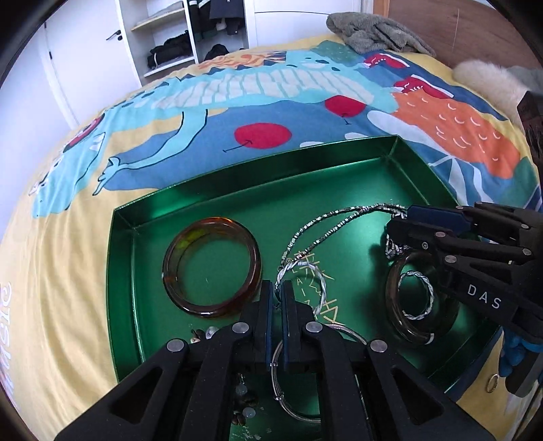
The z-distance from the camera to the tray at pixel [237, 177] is 173 mm.
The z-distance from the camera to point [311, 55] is 496 mm.
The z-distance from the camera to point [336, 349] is 65 mm.
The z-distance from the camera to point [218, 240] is 163 mm.
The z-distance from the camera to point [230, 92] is 311 mm.
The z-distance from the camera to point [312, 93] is 277 mm.
